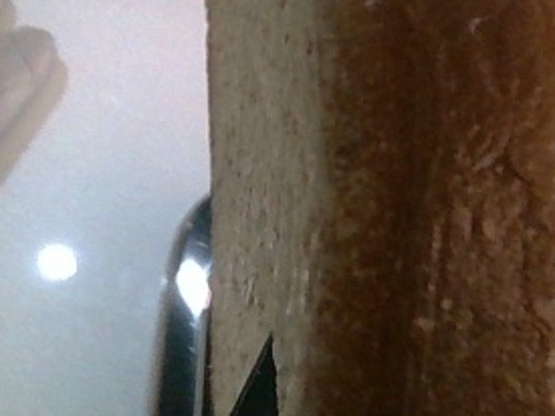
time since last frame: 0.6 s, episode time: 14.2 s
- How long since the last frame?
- It has been 0.6 s since the last frame.
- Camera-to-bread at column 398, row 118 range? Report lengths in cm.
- Approximately 5.9 cm.
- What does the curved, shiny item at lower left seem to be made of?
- Polished metal
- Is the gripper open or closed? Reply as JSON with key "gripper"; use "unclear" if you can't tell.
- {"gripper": "unclear"}
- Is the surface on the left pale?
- Yes, the surface on the left is pale.
